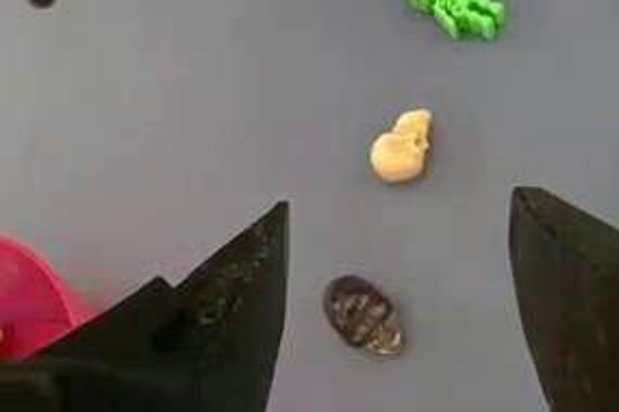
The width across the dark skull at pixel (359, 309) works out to 16 millimetres.
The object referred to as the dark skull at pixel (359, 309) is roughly 26 millimetres long.
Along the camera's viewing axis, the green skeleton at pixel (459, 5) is 231 millimetres out.
